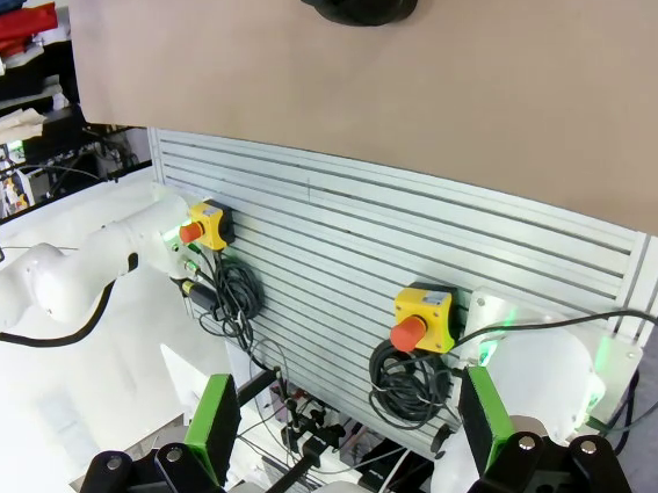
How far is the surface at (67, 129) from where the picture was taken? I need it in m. 2.495 meters.
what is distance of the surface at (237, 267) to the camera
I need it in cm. 87.6 centimeters.
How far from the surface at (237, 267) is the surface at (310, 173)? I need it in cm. 31.7 centimeters.
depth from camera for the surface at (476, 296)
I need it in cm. 53.9 centimeters.
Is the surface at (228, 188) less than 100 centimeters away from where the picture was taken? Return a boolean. True
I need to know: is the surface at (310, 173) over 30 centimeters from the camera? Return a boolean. True
